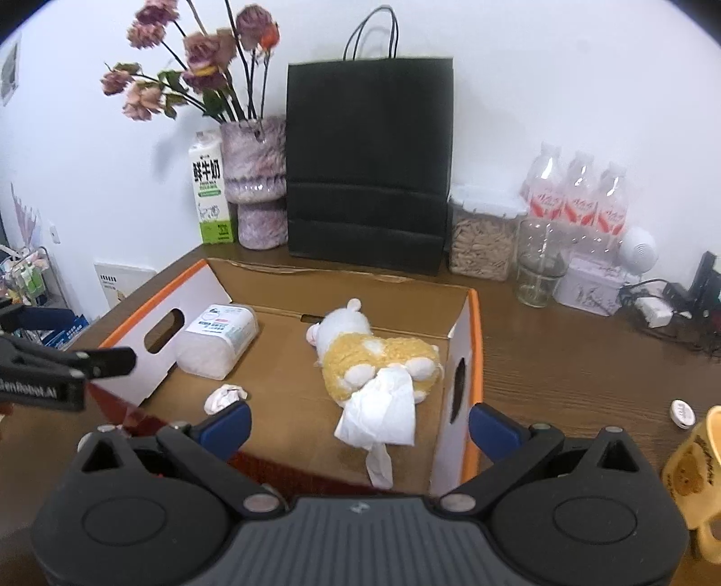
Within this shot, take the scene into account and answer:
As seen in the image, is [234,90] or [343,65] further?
[234,90]

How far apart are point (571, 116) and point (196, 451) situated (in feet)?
2.015

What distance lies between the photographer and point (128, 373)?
178 mm

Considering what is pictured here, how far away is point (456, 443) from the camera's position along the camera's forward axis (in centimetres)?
21.0

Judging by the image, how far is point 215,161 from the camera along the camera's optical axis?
528 millimetres

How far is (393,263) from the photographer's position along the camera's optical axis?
515mm

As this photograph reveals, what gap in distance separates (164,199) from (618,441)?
95.7cm

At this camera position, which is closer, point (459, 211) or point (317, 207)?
point (459, 211)

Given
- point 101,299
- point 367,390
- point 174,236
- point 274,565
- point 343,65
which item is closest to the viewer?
point 274,565

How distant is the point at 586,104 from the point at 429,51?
0.270 meters

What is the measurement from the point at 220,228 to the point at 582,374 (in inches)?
25.89

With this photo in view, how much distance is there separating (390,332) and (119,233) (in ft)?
3.265

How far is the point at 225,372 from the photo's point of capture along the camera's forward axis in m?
0.312

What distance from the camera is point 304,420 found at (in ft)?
0.932

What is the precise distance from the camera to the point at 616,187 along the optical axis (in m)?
0.395

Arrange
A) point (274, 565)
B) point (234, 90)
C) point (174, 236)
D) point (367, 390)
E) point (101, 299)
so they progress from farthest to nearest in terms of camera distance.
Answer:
point (101, 299)
point (174, 236)
point (234, 90)
point (367, 390)
point (274, 565)

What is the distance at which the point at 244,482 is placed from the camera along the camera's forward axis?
0.062 metres

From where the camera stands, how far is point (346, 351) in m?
0.273

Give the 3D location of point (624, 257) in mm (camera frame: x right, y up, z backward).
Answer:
(445, 115, -431)

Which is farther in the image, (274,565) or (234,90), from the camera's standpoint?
(234,90)

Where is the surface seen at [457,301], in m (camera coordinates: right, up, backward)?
(0.101, 0.025, -0.343)

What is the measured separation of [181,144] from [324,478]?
794 millimetres

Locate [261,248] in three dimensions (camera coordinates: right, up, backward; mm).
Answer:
(-186, 142, -588)
